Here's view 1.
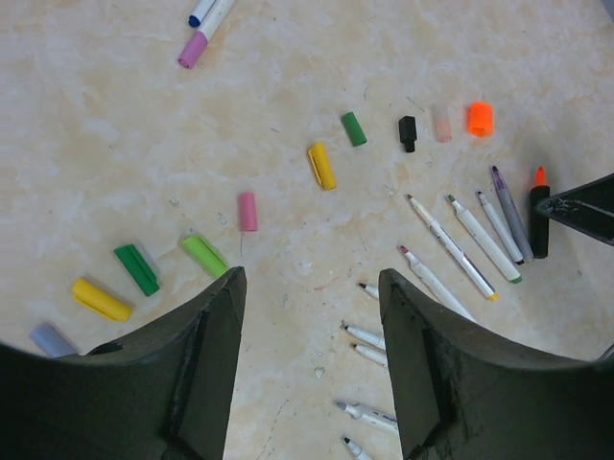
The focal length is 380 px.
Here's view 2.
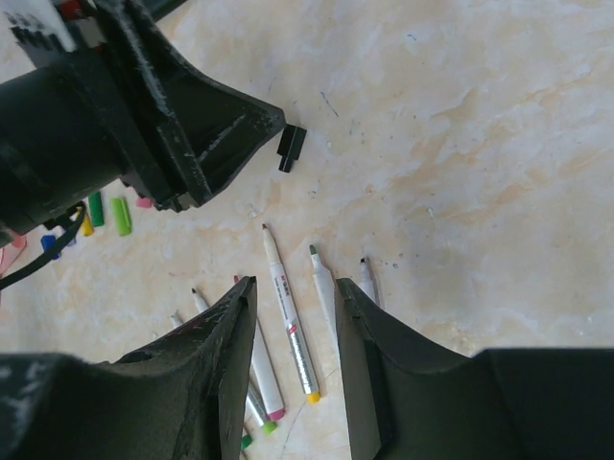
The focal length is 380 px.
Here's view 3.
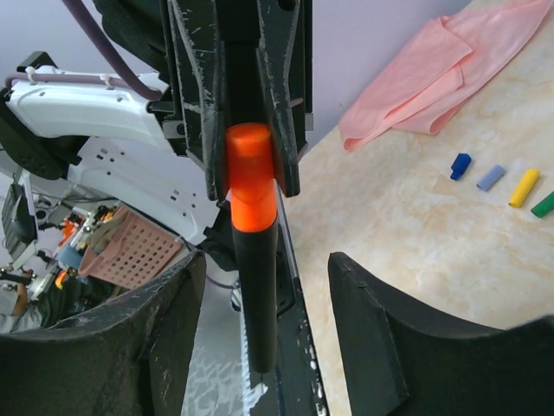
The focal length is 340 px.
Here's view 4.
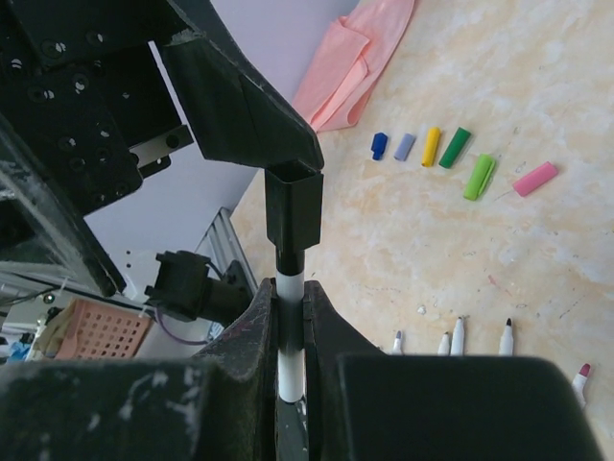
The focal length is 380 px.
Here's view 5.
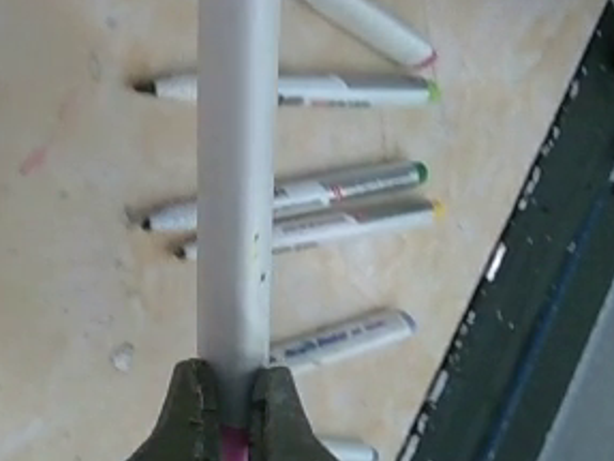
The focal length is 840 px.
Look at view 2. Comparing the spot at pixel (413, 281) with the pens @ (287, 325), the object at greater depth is the pens @ (287, 325).
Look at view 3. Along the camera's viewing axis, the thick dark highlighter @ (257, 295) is 5 inches out.
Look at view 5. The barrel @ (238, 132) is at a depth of 5 inches.
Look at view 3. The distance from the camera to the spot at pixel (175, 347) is 4 inches.
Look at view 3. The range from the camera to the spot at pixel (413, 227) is 17 inches.
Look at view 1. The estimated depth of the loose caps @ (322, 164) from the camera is 13 inches.
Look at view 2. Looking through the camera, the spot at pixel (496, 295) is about 8 inches away.
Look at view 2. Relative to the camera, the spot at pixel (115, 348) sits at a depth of 16 inches.
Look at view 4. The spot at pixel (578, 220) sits 10 inches from the camera.
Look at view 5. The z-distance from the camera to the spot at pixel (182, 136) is 10 inches.
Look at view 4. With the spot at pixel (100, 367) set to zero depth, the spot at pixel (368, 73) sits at 20 inches.
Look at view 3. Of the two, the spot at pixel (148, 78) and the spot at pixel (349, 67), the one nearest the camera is the spot at pixel (148, 78).
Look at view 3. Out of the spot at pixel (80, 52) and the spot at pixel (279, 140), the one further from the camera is the spot at pixel (80, 52).
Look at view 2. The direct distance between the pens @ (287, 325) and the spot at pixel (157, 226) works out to 7 inches.
